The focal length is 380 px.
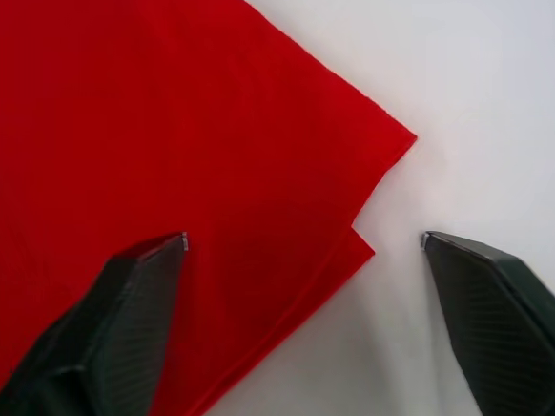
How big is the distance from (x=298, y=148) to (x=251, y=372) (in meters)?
0.061

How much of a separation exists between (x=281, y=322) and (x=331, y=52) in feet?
0.289

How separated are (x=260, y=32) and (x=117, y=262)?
0.082 meters

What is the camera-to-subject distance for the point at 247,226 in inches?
3.90

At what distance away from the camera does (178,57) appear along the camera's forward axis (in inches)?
4.61

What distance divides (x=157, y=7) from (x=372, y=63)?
0.240ft

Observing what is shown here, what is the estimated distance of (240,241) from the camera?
9.8 cm

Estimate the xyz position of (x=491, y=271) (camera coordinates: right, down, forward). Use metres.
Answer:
(0.040, 0.012, 0.069)

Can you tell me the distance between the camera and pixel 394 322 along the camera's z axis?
9.8 centimetres

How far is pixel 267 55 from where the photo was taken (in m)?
0.113

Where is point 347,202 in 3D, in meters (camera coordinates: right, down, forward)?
(0.018, -0.001, 0.096)

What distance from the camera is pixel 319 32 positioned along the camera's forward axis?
0.127 meters

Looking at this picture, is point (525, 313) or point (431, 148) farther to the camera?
point (431, 148)

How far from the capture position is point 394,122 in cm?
10.3

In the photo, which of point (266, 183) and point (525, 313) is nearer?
point (525, 313)

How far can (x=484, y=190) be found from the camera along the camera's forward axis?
0.100 meters

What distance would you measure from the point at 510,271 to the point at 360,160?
4.4cm

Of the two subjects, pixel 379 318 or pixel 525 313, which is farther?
pixel 379 318

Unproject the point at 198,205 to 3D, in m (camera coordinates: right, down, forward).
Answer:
(-0.022, -0.001, 0.104)

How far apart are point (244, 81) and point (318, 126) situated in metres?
0.027

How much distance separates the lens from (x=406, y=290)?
99 mm
